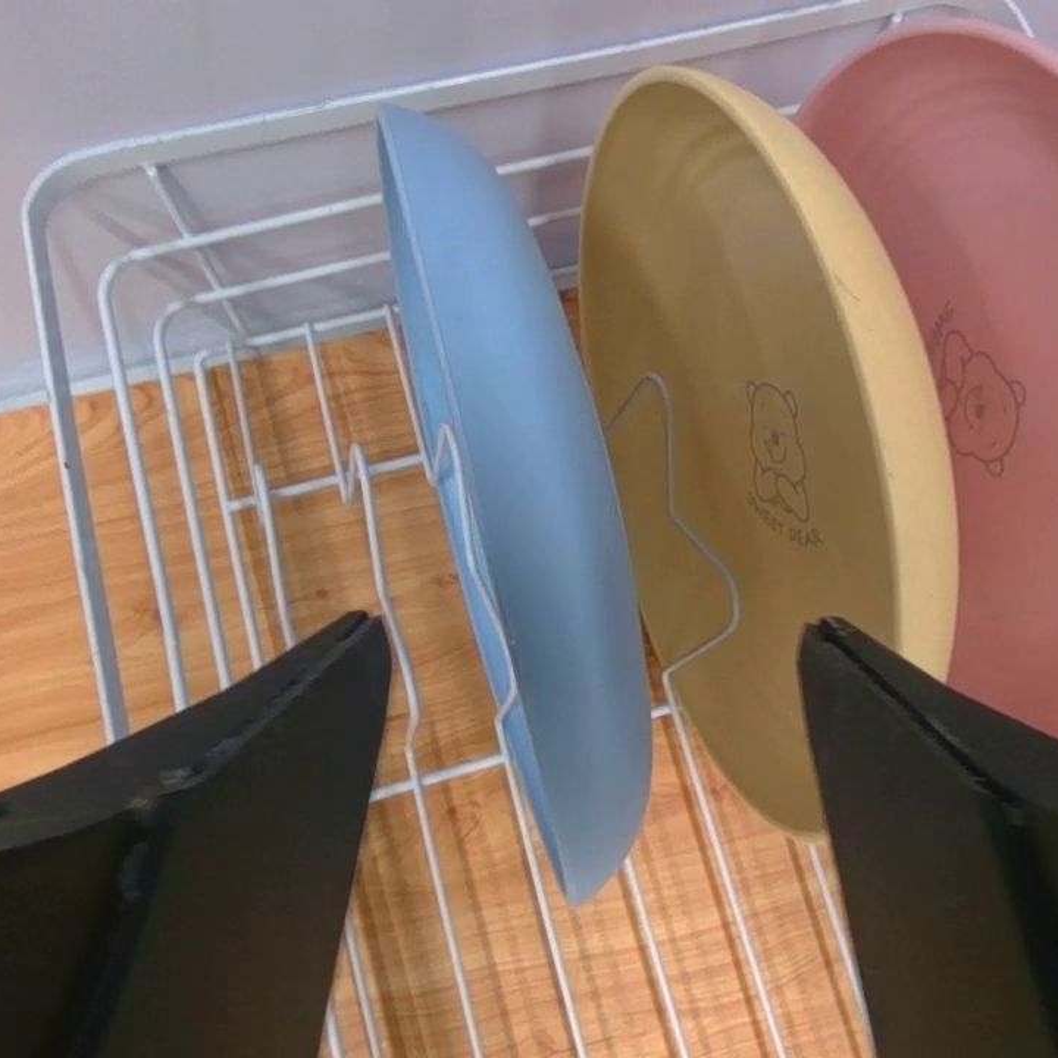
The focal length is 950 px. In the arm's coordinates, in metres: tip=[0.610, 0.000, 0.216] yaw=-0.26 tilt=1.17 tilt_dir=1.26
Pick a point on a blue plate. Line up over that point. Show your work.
Blue plate: pixel (537, 551)
Spot straight below the gripper: (582, 647)
Error right in the image ≈ -0.008 m
Error up in the image ≈ 0.014 m
Image right, in the arm's axes = (cos(yaw), sin(yaw)) = (cos(-0.26), sin(-0.26)) = (0.966, -0.257)
Image up, in the arm's axes = (-sin(yaw), cos(yaw)) = (0.257, 0.966)
Move = error right × image right + error up × image up = -0.008 × (0.966, -0.257) + 0.014 × (0.257, 0.966) = (-0.004, 0.016) m
Goal = tip + move = (0.610, 0.000) + (-0.004, 0.016) = (0.606, 0.016) m
Distance to move = √((-0.004)² + 0.016²) = 0.016 m
Lined up before the move (within 0.02 m)? 0.016 < 0.02, so yes
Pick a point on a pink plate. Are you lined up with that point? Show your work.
Pink plate: pixel (1054, 397)
Spot straight below the gripper: (582, 647)
Error right in the image ≈ 0.119 m
Error up in the image ≈ 0.068 m
Image right, in the arm's axes = (cos(yaw), sin(yaw)) = (cos(-0.26), sin(-0.26)) = (0.966, -0.257)
Image up, in the arm's axes = (-sin(yaw), cos(yaw)) = (0.257, 0.966)
Move = error right × image right + error up × image up = 0.119 × (0.966, -0.257) + 0.068 × (0.257, 0.966) = (0.132, 0.035) m
Goal = tip + move = (0.610, 0.000) + (0.132, 0.035) = (0.742, 0.035) m
Distance to move = √(0.132² + 0.035²) = 0.137 m
Lined up (within 0.02 m)? 0.137 ≥ 0.02, so no
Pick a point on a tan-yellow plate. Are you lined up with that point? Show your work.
Tan-yellow plate: pixel (767, 443)
Spot straight below the gripper: (582, 647)
Error right in the image ≈ 0.053 m
Error up in the image ≈ 0.064 m
Image right, in the arm's axes = (cos(yaw), sin(yaw)) = (cos(-0.26), sin(-0.26)) = (0.966, -0.257)
Image up, in the arm's axes = (-sin(yaw), cos(yaw)) = (0.257, 0.966)
Move = error right × image right + error up × image up = 0.053 × (0.966, -0.257) + 0.064 × (0.257, 0.966) = (0.068, 0.048) m
Goal = tip + move = (0.610, 0.000) + (0.068, 0.048) = (0.678, 0.048) m
Distance to move = √(0.068² + 0.048²) = 0.083 m
Lined up (within 0.02 m)? 0.083 ≥ 0.02, so no
